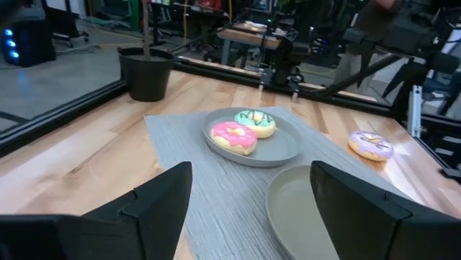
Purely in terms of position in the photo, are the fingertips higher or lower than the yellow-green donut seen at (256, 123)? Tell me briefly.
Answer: In the photo, the fingertips appear lower than the yellow-green donut seen at (256, 123).
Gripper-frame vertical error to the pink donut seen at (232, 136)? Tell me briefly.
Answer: Go 0.085 meters down.
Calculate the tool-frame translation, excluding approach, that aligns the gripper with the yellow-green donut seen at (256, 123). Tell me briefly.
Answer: Move the gripper 0.034 meters right and 0.082 meters down.
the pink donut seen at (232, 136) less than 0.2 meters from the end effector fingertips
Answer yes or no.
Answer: no
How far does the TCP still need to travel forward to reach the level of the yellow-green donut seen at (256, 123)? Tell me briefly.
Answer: About 0.332 meters along the axis.
